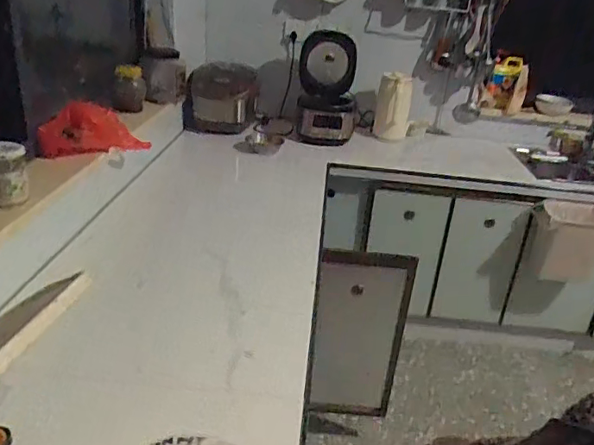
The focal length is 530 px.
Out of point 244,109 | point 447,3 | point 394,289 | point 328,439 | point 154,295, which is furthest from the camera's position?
point 244,109

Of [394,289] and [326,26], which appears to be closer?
[394,289]

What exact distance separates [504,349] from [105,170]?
175.7cm

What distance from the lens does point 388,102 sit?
7.794 ft

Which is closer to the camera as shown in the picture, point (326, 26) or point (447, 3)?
point (447, 3)

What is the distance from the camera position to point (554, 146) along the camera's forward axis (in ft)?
7.981

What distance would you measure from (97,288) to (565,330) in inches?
78.72

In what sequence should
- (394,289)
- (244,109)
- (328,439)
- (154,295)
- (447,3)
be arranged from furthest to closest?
(244,109) → (447,3) → (328,439) → (394,289) → (154,295)

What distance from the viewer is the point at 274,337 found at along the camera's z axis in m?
1.204

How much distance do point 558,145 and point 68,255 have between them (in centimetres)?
217.0

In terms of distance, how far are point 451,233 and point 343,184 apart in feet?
1.606

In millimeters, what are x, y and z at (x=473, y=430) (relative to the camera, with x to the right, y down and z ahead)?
(600, 708, 1768)

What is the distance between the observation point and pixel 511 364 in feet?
7.293

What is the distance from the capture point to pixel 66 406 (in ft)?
2.889

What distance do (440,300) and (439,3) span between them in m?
1.250

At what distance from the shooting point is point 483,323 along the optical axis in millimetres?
2284

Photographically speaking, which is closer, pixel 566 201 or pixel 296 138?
pixel 566 201

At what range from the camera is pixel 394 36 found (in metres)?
2.498

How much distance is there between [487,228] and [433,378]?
659 mm

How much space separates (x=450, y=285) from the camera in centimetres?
225.7

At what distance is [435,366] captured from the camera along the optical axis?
2197 millimetres

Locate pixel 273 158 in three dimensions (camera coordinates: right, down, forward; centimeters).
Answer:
(-9.5, -26.3, 217.8)

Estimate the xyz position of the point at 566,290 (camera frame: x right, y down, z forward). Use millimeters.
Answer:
(1156, 291, 2207)
